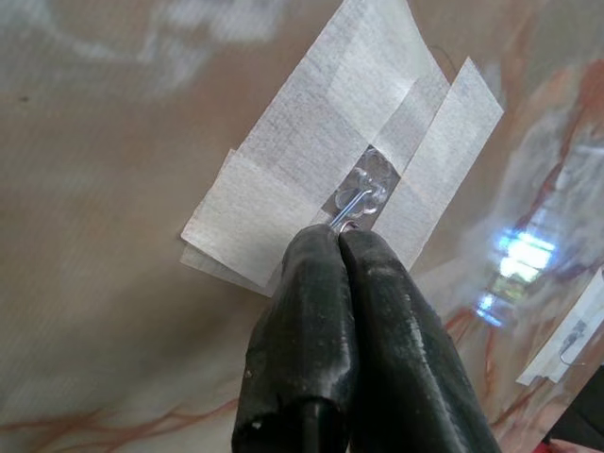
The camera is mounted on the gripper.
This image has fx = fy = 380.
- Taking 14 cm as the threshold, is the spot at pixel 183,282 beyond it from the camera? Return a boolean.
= false
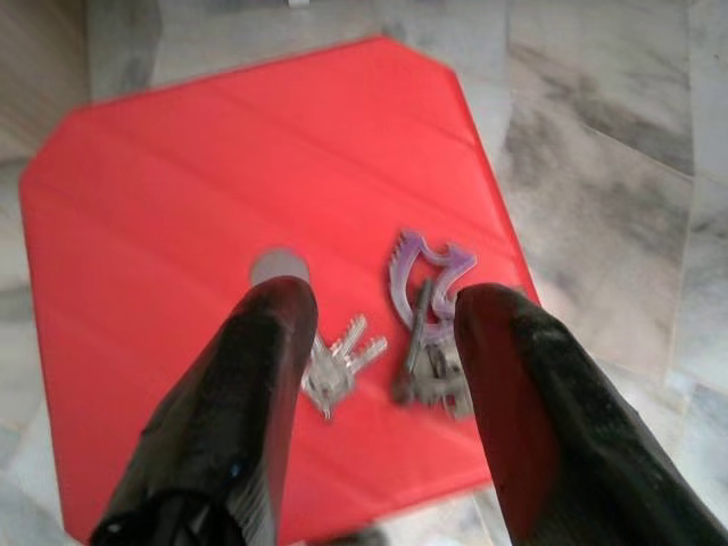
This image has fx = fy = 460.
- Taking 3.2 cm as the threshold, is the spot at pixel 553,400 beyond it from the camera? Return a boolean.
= true
